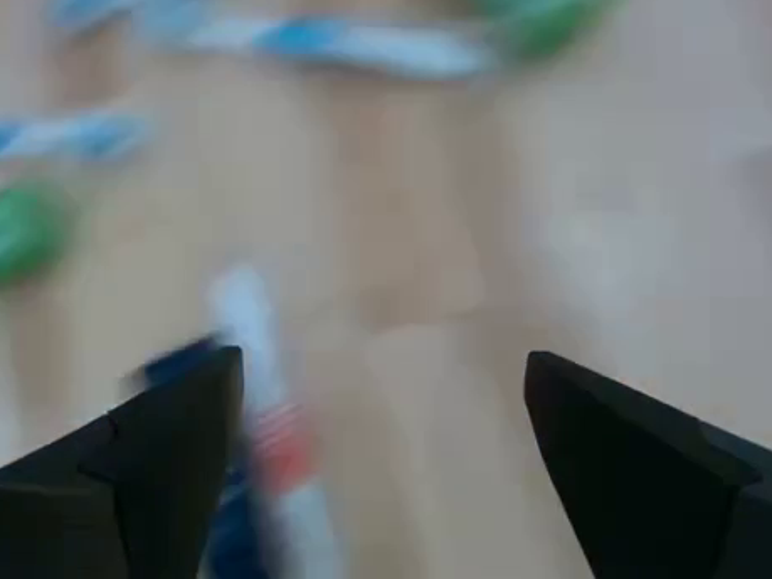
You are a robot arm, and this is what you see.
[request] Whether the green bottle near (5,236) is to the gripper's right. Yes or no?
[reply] No
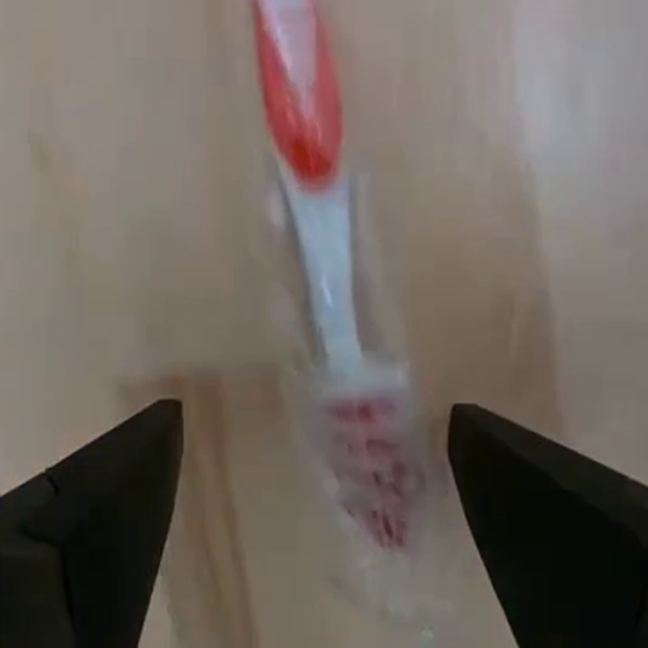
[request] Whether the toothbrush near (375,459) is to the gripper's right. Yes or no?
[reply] Yes
